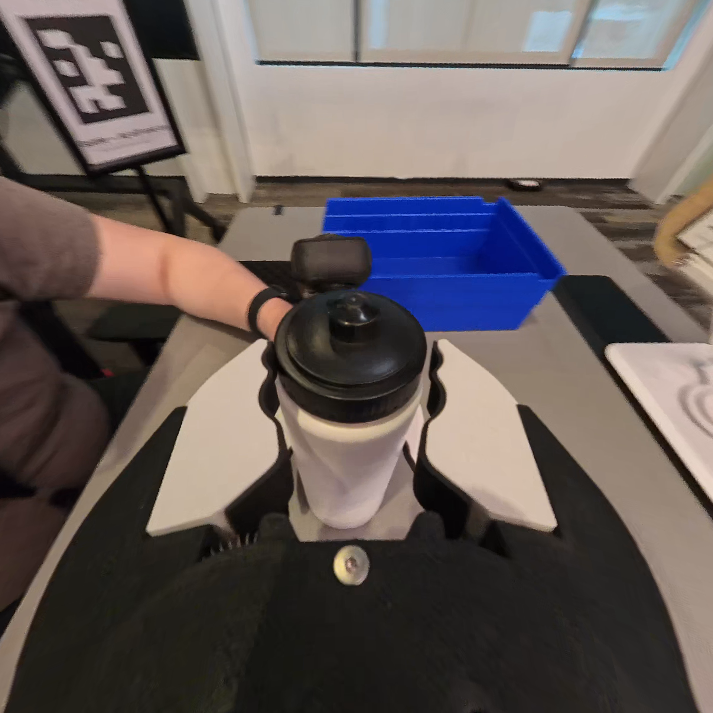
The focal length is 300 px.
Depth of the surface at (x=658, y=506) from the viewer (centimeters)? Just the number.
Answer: 27.7
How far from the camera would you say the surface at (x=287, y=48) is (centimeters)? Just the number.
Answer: 206.9
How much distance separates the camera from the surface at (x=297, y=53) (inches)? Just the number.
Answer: 82.2
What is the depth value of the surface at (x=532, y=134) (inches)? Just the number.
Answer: 96.2
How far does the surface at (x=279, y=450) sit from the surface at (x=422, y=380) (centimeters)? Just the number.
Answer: 31.0
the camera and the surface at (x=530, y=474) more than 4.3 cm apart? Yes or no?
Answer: Yes
